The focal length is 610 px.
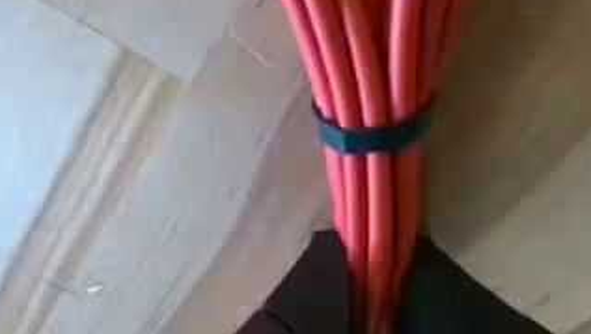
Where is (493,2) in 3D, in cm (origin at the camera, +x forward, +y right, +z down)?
(7.6, 2.5, -2.1)

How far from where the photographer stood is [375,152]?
7.9 cm

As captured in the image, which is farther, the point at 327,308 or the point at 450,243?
the point at 450,243

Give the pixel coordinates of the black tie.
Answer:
(368,131)

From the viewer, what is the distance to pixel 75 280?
11.1 cm

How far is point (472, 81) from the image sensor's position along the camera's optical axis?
0.270ft

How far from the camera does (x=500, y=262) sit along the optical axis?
0.10m

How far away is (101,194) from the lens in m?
0.10

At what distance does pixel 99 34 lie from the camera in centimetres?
8.3

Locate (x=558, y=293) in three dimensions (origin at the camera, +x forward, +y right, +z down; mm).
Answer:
(103, 46, 22)

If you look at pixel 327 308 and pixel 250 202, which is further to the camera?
pixel 250 202

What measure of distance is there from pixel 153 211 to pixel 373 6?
0.05 metres

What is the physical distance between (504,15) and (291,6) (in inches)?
1.09

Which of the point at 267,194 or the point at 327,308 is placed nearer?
the point at 327,308

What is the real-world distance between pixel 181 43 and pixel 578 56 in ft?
0.17

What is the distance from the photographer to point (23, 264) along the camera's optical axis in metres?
0.11

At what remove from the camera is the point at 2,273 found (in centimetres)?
11.1

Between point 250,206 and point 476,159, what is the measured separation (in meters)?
0.04
